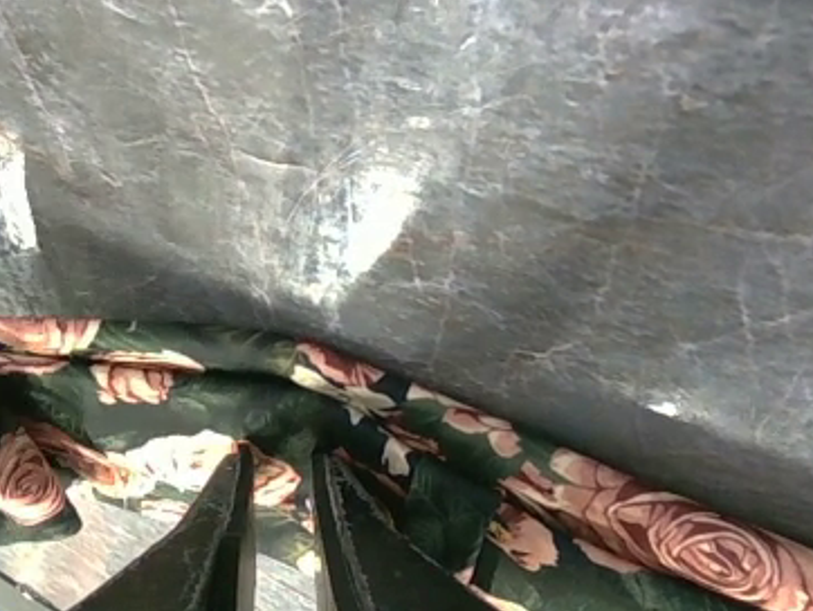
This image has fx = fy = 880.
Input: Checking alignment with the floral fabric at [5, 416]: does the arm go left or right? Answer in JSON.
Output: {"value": "left"}
